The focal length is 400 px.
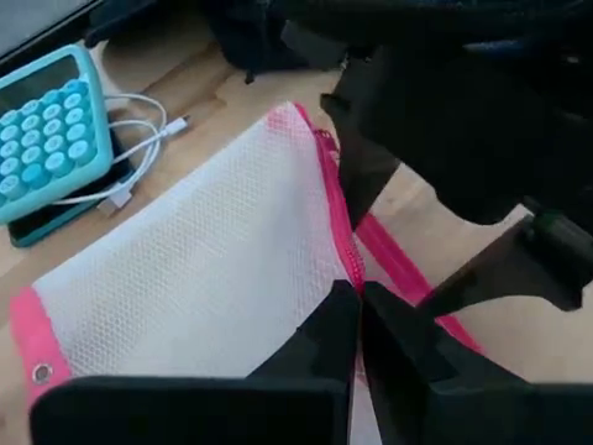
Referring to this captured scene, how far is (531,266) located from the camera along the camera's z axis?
13.2 cm

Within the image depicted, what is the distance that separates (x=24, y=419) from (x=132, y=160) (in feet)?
0.661

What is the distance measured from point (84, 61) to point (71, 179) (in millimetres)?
130

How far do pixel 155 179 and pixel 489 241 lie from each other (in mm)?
258

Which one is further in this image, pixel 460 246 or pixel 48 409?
pixel 460 246

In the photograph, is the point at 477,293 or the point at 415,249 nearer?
the point at 477,293

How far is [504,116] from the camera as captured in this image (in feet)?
0.284

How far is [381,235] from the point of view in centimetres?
26.6

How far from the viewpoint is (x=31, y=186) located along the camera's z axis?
0.997 ft

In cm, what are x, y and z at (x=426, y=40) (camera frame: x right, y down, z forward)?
(2.8, -3.9, 8.4)

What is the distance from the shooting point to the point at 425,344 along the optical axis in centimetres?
6.6

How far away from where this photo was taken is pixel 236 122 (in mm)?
346

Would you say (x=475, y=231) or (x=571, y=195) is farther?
(x=475, y=231)

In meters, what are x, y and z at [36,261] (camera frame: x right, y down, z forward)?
(-0.202, 0.030, 0.316)

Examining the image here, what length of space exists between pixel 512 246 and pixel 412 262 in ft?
0.394

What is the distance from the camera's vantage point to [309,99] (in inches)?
13.49

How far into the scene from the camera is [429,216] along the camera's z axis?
0.268 metres
